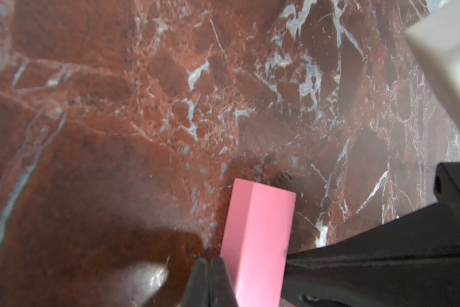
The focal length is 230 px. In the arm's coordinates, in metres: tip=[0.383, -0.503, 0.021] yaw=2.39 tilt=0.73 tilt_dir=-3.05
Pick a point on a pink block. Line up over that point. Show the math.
Pink block: pixel (261, 206)
Going straight down, the gripper lands at: (203, 264)
Gap right in the picture ≈ 0.021 m
Gap up in the picture ≈ 0.023 m
Picture right, in the arm's axes = (cos(yaw), sin(yaw)) = (cos(2.39), sin(2.39)) = (-0.731, 0.683)
Picture up, in the arm's axes = (-sin(yaw), cos(yaw)) = (-0.683, -0.731)
Move = gap right × picture right + gap up × picture up = 0.021 × (-0.731, 0.683) + 0.023 × (-0.683, -0.731) = (-0.031, -0.002) m
New position = tip + move = (0.383, -0.503) + (-0.031, -0.002) = (0.352, -0.505) m
Distance to move = √((-0.031)² + (-0.002)²) = 0.031 m
Lined up already (within 0.02 m)? 0.031 ≥ 0.02, so no
